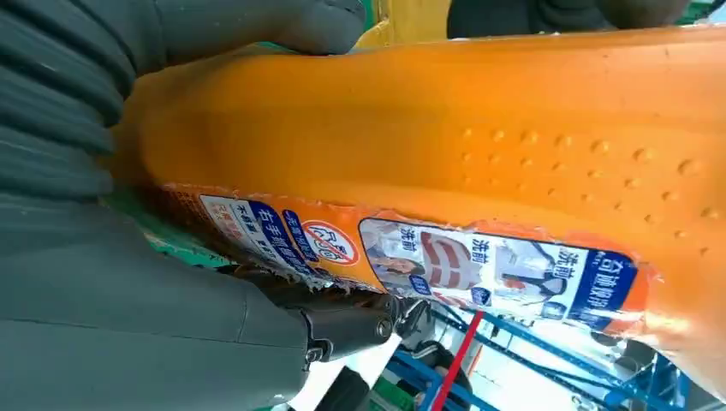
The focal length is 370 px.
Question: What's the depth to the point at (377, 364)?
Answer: About 105.1 centimetres.

